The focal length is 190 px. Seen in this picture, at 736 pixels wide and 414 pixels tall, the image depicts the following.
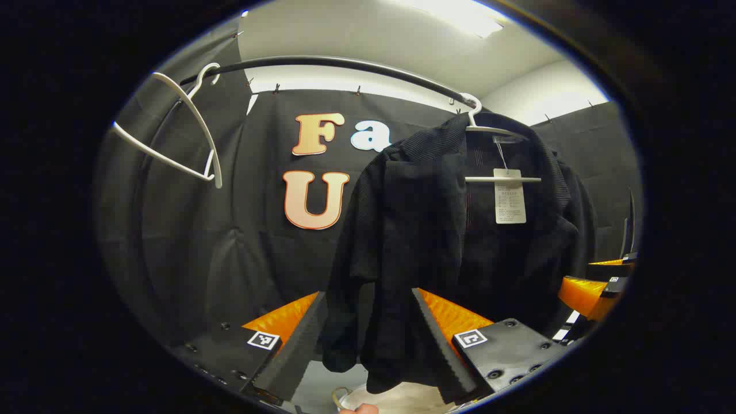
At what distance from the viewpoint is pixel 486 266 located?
196mm

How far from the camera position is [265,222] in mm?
727

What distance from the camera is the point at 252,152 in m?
0.69

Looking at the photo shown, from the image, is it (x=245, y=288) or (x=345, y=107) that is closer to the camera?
(x=245, y=288)

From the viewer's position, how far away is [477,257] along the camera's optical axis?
0.665 ft

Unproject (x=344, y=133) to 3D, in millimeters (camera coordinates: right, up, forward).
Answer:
(-100, 391, 757)

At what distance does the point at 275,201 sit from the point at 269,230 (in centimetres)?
15.1

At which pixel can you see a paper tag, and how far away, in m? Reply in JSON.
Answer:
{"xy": [510, 195], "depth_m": 0.192}

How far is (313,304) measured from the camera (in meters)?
0.11

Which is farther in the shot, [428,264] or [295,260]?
[295,260]

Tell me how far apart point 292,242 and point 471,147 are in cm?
74.6

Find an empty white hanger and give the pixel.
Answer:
(203, 126)

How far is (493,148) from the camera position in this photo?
0.21 m

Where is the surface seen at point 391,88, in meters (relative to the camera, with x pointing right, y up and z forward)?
(0.166, 0.943, 0.986)

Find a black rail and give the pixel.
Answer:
(345, 63)

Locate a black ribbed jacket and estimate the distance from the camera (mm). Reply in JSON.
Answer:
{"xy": [437, 230], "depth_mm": 192}

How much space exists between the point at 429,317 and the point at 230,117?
1002 mm

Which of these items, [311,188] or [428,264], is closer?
[428,264]

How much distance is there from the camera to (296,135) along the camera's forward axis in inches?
28.74

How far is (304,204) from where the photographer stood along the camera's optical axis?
72.9 cm

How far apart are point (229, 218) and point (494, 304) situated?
91.3 centimetres
